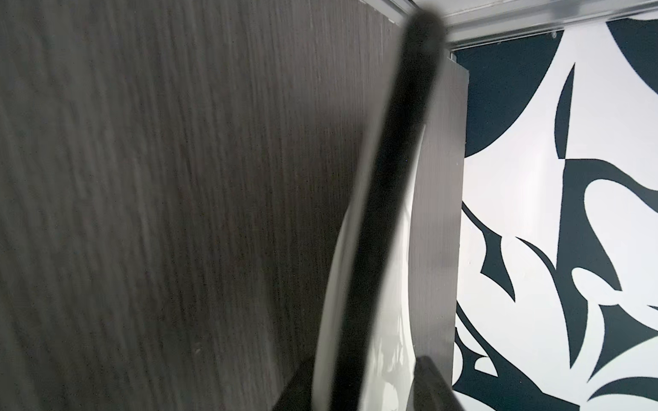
The distance between the lens and the point at x=451, y=410 is 7 centimetres.
The distance between the lens and the point at x=204, y=405 is 12 centimetres.
The distance between the lens and the point at x=512, y=161 is 36 centimetres.
The distance between the lens and the point at x=276, y=256 is 14 centimetres.
The distance between the lens and the point at x=650, y=395 is 31 centimetres.
